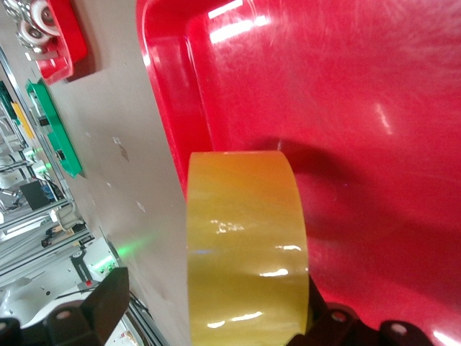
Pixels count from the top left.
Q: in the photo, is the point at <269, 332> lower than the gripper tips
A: Yes.
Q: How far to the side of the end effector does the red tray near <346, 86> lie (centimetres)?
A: 6.5 cm right, roughly.
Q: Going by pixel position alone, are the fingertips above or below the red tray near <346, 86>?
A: In the camera image, the fingertips are below the red tray near <346, 86>.
